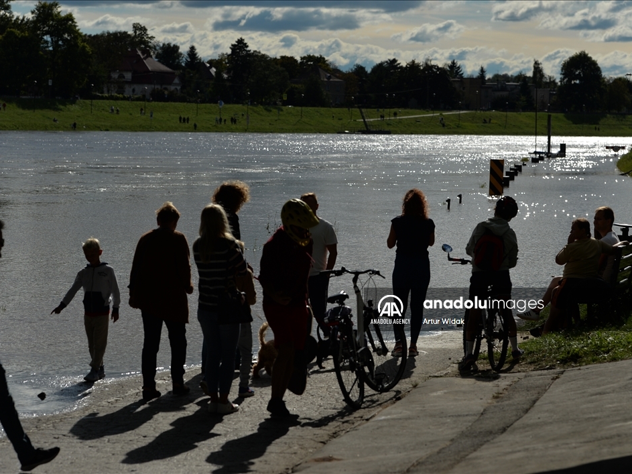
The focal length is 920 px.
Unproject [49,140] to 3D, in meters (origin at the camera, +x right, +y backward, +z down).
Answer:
(-23.18, -79.78, -8.41)

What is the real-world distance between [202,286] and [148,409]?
1219mm

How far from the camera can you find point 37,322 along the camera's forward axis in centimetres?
1160

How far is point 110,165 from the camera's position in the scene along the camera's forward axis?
162 feet

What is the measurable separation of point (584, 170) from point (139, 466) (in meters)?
50.8

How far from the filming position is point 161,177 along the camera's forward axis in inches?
1613

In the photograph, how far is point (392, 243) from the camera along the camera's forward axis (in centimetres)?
937

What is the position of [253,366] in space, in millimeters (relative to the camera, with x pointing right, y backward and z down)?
(-616, -8959, 1264)

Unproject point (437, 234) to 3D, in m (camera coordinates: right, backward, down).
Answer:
(2.87, -21.56, -0.05)

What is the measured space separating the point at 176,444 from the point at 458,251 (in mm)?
12467

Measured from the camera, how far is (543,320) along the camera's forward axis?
11.3 metres

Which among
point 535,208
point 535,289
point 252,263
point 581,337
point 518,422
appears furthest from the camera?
point 535,208

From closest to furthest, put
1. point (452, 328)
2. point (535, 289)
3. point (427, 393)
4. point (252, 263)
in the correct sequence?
point (427, 393) < point (452, 328) < point (535, 289) < point (252, 263)

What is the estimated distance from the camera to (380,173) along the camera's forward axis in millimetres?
47170

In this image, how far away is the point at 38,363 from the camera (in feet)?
31.3

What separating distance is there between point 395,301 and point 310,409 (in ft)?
7.71

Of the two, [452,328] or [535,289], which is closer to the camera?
[452,328]

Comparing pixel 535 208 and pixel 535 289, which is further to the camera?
pixel 535 208

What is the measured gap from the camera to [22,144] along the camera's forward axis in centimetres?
7053

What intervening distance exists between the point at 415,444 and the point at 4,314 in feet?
24.6

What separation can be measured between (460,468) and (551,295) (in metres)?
5.32

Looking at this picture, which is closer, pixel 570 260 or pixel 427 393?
pixel 427 393

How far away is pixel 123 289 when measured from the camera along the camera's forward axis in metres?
13.7
